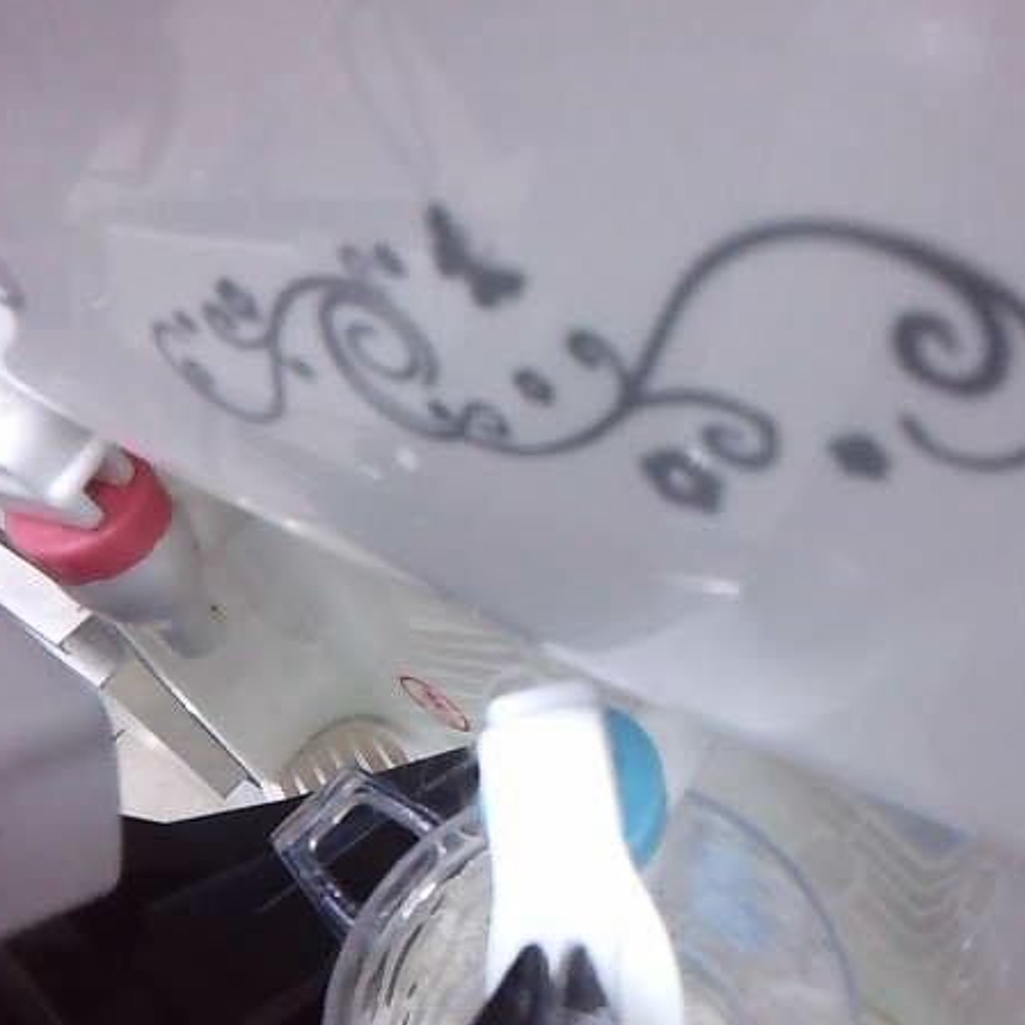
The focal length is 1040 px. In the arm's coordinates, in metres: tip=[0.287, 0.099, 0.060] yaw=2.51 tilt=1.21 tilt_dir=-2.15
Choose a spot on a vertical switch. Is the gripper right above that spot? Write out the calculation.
Vertical switch: at (561, 845)
Spot straight below the gripper: (552, 961)
Gap right in the image ≈ 0.000 m
Gap up in the image ≈ 0.012 m
Image right, in the arm's axes = (cos(yaw), sin(yaw)) = (cos(2.51), sin(2.51)) = (-0.807, 0.590)
Image up, in the arm's axes = (-sin(yaw), cos(yaw)) = (-0.590, -0.807)
Move = gap right * image right + gap up * image up = 0.000 * (-0.807, 0.590) + 0.012 * (-0.590, -0.807) = (-0.007, -0.010) m
Goal = tip + move = (0.287, 0.099) + (-0.007, -0.010) = (0.280, 0.089) m
Distance to move = sqrt((-0.007)^2 + (-0.010)^2) = 0.012 m
Lined up (within 0.02 m)? 0.012 < 0.02, so yes
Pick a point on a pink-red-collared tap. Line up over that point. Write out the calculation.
Pink-red-collared tap: at (81, 522)
Spot straight below the gripper: (552, 961)
Gap right in the image ≈ -0.090 m
Gap up in the image ≈ 0.078 m
Image right, in the arm's axes = (cos(yaw), sin(yaw)) = (cos(2.51), sin(2.51)) = (-0.807, 0.590)
Image up, in the arm's axes = (-sin(yaw), cos(yaw)) = (-0.590, -0.807)
Move = gap right * image right + gap up * image up = -0.090 * (-0.807, 0.590) + 0.078 * (-0.590, -0.807) = (0.027, -0.116) m
Goal = tip + move = (0.287, 0.099) + (0.027, -0.116) = (0.314, -0.017) m
Distance to move = sqrt(0.027^2 + (-0.116)^2) = 0.119 m
Lined up before the move (within 0.02 m)? 0.119 >= 0.02, so no
